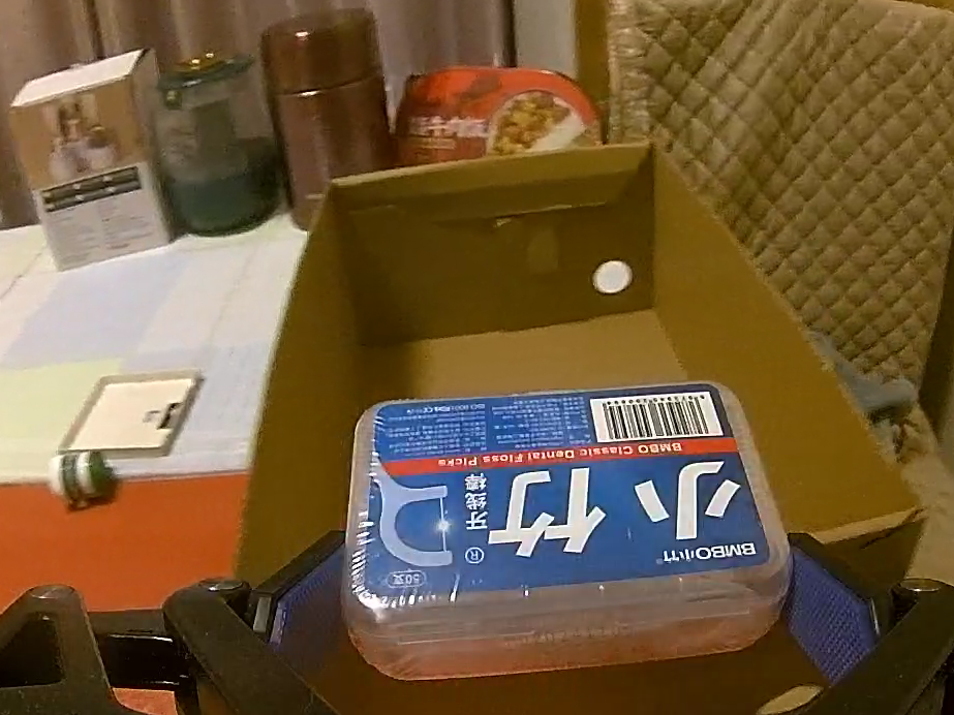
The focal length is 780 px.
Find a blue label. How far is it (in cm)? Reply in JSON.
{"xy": [591, 486], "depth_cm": 13.2}
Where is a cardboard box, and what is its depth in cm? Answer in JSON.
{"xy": [74, 122], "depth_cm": 58.9}
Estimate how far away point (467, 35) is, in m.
1.500
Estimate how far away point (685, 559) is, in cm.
12.2
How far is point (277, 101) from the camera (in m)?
0.635
